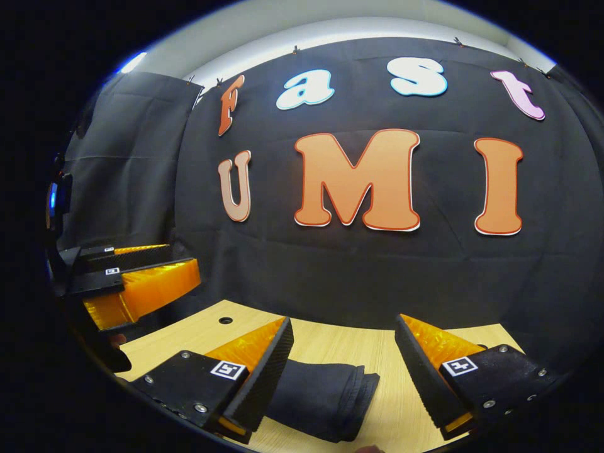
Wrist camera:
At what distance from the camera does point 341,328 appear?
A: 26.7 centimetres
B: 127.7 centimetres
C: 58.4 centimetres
C: 58.4 centimetres
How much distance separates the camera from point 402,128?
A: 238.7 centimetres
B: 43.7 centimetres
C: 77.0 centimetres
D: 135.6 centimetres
B: 43.7 centimetres
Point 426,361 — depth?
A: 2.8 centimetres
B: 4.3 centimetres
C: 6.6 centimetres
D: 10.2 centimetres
C: 6.6 centimetres
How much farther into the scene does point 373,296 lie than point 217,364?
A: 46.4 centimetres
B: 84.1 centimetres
A: 46.4 centimetres
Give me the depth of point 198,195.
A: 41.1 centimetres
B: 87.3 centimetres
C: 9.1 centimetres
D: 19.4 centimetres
B: 87.3 centimetres
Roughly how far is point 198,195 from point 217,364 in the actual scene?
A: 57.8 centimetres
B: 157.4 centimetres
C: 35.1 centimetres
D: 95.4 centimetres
D: 95.4 centimetres
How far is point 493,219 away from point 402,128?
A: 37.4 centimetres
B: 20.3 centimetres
A: 37.4 centimetres
